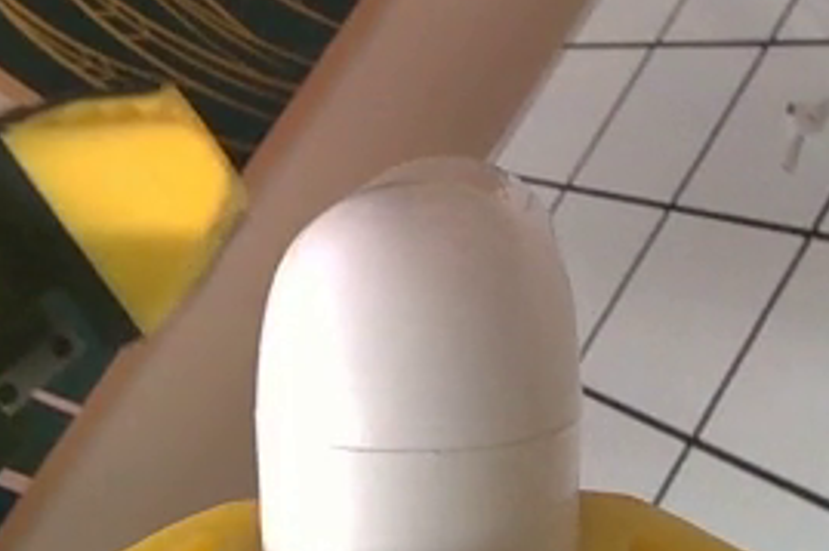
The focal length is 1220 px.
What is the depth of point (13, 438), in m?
0.27
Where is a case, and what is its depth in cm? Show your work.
Pixel: (420, 429)
Edge pixels: (260, 497), (577, 497)
Size in pixels = 577 - 260 = 317 px
True size: about 2.1 cm
Depth = focal length * true size / size in pixels = 1220 * 2.1 / 317 = 8.1 cm
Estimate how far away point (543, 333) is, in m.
0.08
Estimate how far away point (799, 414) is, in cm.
45.5
